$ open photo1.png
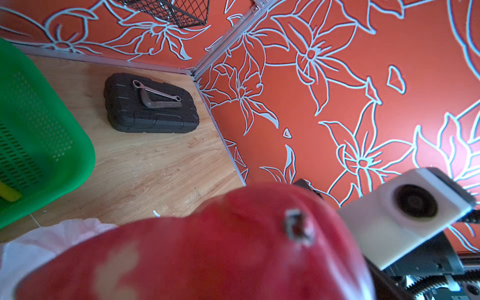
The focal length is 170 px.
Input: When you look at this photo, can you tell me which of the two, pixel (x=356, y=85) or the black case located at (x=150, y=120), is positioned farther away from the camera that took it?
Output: pixel (x=356, y=85)
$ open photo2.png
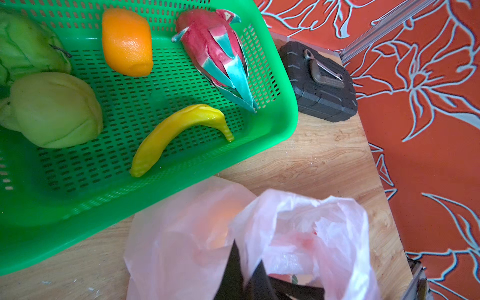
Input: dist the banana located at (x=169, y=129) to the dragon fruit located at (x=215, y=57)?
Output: 12.3 cm
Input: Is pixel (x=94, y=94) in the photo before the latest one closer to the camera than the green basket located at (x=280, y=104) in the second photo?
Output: no
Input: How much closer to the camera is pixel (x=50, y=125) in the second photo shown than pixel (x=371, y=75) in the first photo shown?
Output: 37.1 cm
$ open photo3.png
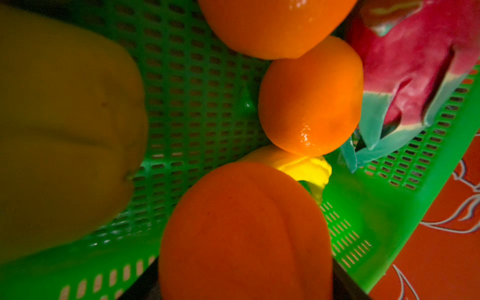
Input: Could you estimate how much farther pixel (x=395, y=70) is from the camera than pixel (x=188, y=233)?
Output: 4.3 cm
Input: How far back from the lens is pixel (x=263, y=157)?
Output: 13.0 cm
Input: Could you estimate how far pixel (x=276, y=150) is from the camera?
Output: 13.4 cm
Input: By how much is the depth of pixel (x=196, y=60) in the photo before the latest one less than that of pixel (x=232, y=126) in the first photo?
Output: 53.9 cm
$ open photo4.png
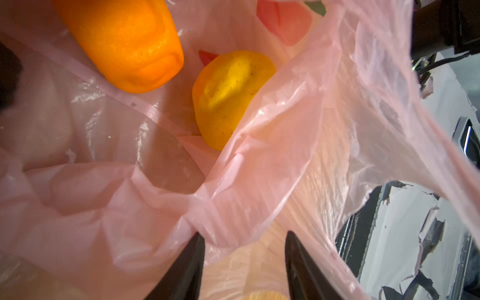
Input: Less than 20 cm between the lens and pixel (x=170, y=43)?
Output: yes
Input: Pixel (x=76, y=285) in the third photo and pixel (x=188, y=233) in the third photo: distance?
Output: 9.5 cm
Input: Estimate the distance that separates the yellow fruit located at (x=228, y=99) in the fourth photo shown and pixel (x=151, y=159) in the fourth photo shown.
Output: 9.0 cm
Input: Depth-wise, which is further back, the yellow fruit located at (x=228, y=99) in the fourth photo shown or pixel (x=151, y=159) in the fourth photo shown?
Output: pixel (x=151, y=159) in the fourth photo shown
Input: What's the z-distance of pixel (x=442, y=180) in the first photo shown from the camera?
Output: 10.5 cm
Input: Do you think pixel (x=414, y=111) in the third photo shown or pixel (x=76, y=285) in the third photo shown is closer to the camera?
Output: pixel (x=76, y=285) in the third photo shown
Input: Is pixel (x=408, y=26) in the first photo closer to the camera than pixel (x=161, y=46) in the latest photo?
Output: no
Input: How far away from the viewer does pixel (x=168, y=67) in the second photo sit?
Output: 28.4 cm
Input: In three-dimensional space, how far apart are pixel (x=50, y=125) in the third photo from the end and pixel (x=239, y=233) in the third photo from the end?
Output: 20.1 cm
